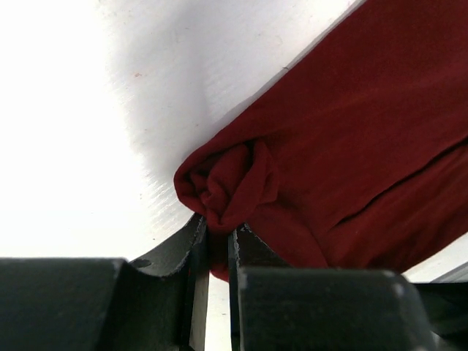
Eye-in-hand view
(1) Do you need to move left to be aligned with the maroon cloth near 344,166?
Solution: no
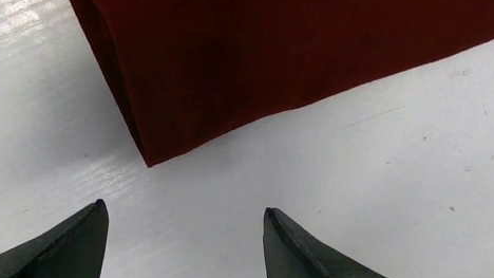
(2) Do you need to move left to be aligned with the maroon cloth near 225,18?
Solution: no
